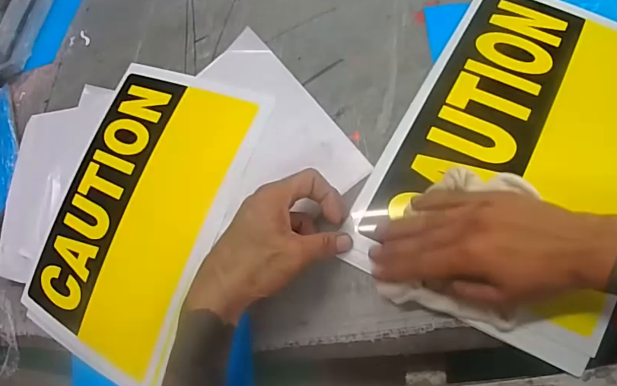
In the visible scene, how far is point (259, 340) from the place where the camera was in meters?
0.422

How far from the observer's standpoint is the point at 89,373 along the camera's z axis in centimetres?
46.2

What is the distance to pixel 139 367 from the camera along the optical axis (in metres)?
0.454

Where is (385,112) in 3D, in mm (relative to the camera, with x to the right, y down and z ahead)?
(76, -81, 464)

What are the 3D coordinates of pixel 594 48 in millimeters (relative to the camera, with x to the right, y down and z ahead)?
(291, -158, 406)

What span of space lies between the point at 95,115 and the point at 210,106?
0.622 feet

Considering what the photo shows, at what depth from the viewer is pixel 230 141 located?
506mm

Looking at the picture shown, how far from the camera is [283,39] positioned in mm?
535

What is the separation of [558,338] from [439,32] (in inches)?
13.29

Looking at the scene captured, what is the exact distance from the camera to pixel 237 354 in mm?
427

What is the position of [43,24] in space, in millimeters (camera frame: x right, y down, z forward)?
(-514, -313, 738)

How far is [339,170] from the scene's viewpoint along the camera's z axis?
1.484 feet

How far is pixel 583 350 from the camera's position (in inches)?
12.62

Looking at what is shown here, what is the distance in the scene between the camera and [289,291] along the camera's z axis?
1.411ft
